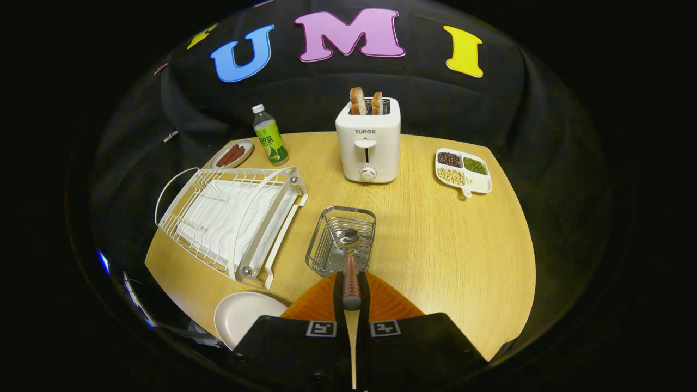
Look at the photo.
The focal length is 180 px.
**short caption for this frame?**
Gripper over a kitchen-style tabletop

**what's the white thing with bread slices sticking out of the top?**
That's a toaster.

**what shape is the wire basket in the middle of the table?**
It's roughly rectangular with rounded corners.

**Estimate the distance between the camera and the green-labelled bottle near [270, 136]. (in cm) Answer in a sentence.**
I'd say 38.6 centimeters.

